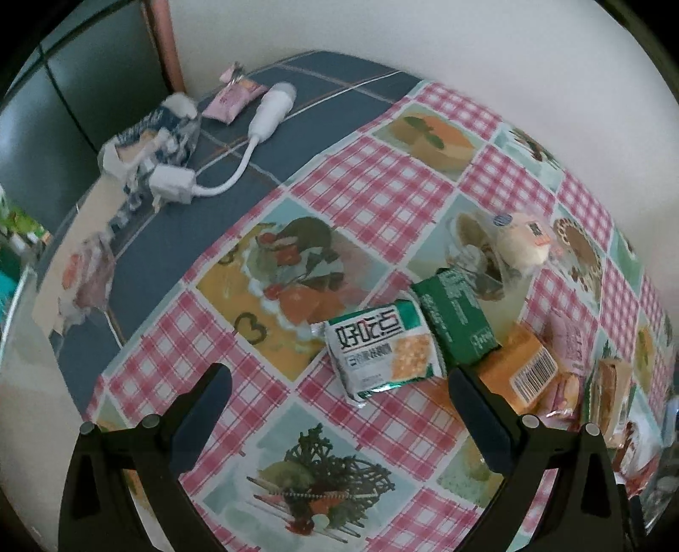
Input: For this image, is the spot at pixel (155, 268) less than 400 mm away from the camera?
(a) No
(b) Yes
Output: (b) Yes
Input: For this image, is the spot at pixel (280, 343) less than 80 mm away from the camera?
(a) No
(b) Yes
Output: (a) No
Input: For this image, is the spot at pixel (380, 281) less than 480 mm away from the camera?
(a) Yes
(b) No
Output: (a) Yes
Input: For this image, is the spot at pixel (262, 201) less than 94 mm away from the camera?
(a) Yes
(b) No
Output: (b) No
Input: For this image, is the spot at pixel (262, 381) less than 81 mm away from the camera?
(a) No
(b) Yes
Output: (a) No
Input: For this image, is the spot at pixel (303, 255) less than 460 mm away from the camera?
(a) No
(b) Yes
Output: (b) Yes
